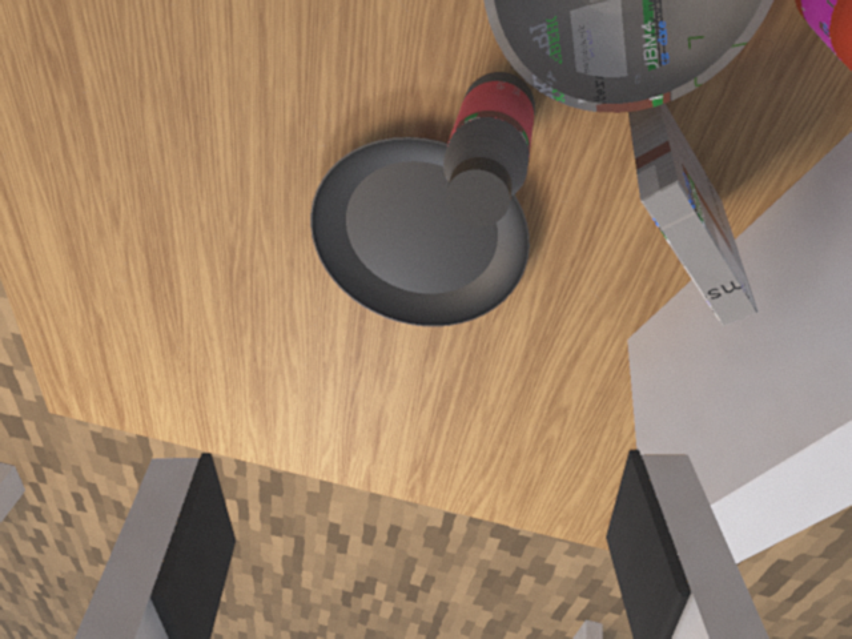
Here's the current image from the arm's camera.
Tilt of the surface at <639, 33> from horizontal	24 deg
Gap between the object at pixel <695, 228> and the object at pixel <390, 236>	7.8 cm
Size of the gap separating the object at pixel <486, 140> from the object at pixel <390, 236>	0.5 cm
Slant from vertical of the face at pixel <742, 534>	90 deg
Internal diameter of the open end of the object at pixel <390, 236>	14.6 cm
